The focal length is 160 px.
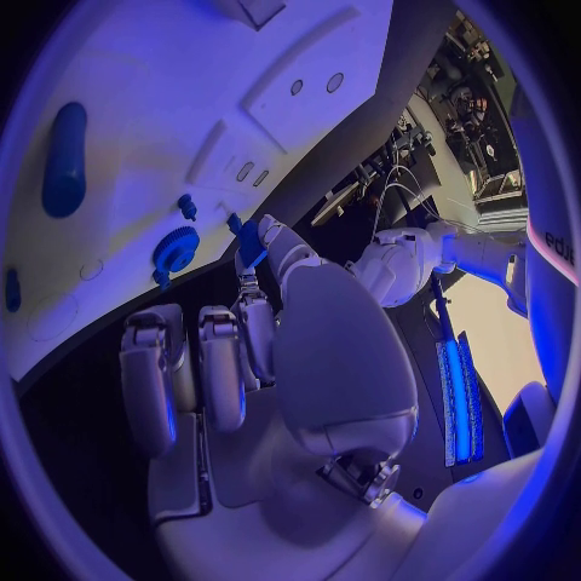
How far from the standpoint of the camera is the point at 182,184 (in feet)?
0.369

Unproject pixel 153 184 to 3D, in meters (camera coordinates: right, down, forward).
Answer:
(-0.098, -0.063, 0.087)

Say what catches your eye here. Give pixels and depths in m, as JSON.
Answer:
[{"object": "gear", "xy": [174, 251], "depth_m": 0.161}]

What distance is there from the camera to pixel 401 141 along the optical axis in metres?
0.899

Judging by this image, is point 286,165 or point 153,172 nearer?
point 153,172

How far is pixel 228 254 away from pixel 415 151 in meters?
1.585

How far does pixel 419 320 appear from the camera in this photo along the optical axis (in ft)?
5.652

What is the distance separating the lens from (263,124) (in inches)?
4.39

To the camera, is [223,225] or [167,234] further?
[223,225]

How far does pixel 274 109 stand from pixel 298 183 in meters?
0.228

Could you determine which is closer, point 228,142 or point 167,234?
point 228,142

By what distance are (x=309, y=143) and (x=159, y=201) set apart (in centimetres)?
19.6

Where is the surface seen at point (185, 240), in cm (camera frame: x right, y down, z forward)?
(-11.6, -4.7, 16.5)

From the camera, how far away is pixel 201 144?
0.095 m

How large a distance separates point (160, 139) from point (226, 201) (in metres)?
0.126

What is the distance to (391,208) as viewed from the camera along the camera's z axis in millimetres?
1242

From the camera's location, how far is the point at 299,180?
31.2 cm

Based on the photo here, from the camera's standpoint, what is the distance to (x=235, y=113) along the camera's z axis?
0.299 feet
